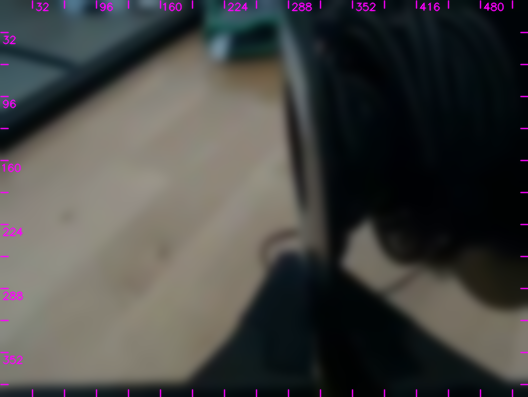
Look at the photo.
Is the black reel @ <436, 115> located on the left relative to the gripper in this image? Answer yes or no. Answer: No.
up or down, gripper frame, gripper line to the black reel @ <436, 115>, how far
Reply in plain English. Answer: A correction of 3.9cm up.
